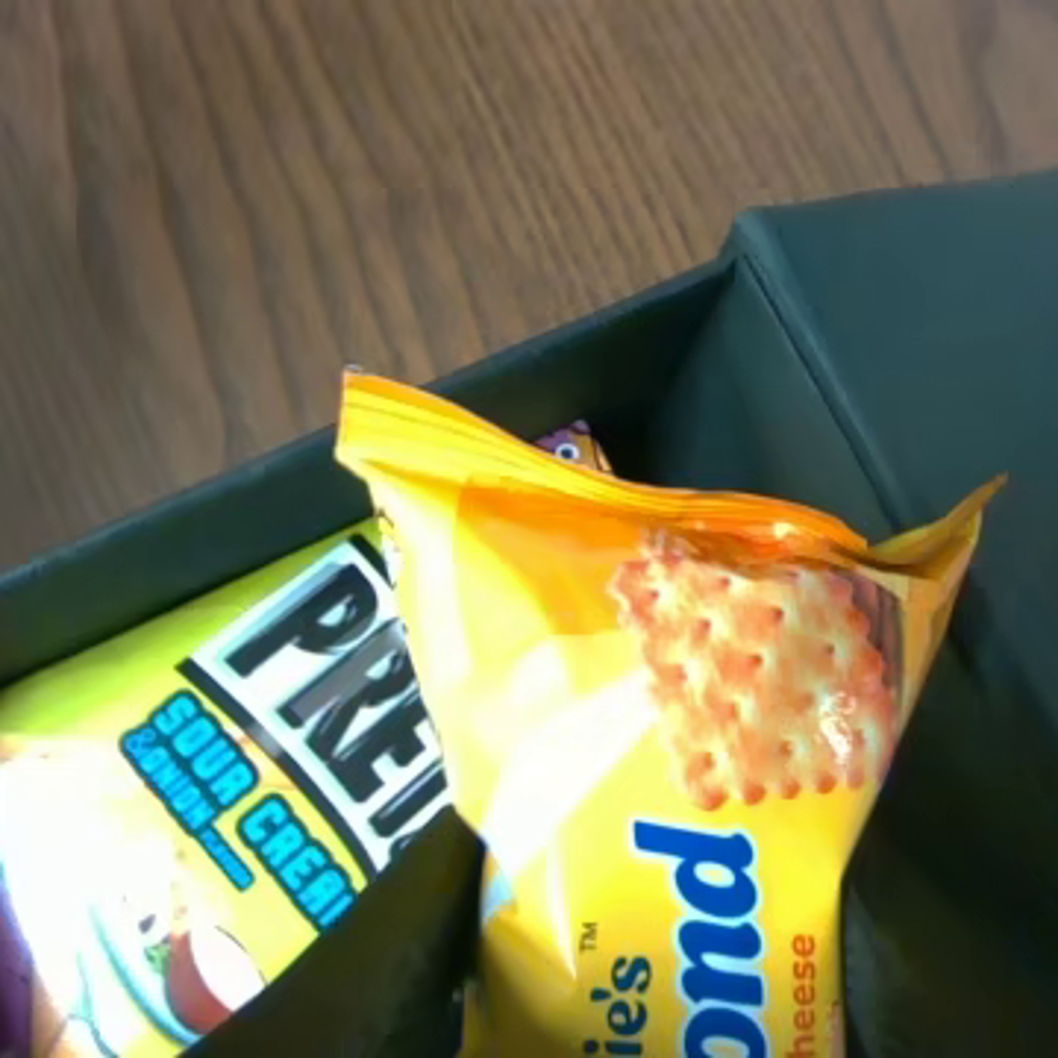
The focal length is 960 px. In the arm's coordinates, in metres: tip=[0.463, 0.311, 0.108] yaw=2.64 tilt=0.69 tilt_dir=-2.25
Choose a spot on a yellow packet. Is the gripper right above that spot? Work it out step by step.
Yellow packet: pixel (677, 642)
Spot straight below the gripper: (629, 875)
Error right in the picture ≈ -0.001 m
Error up in the picture ≈ 0.020 m
Picture right, in the arm's axes = (cos(yaw), sin(yaw)) = (cos(2.64), sin(2.64)) = (-0.877, 0.481)
Picture up, in the arm's axes = (-sin(yaw), cos(yaw)) = (-0.481, -0.877)
Move = error right × picture right + error up × picture up = -0.001 × (-0.877, 0.481) + 0.020 × (-0.481, -0.877) = (-0.009, -0.018) m
New position = tip + move = (0.463, 0.311) + (-0.009, -0.018) = (0.454, 0.293) m
Distance to move = √((-0.009)² + (-0.018)²) = 0.02012 m
Lined up (within 0.02 m)? 0.02012 ≥ 0.02, so no
